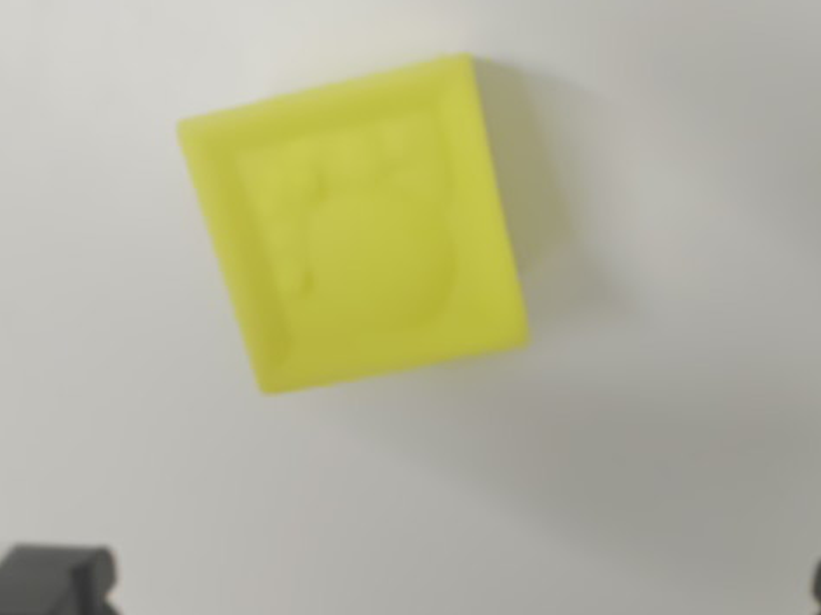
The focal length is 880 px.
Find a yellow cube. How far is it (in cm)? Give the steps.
Location: (347, 194)
Edges: (323, 87), (383, 372)
Span in pixels = sqrt((383 - 323)^2 + (372 - 87)^2) = 291 px
True span ≈ 5.4 cm
Distance = focal length * true span / span in pixels = 880 * 5.4 / 291 = 16.3 cm
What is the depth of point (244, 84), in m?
0.207
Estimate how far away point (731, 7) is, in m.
0.200
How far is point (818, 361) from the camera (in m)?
0.221
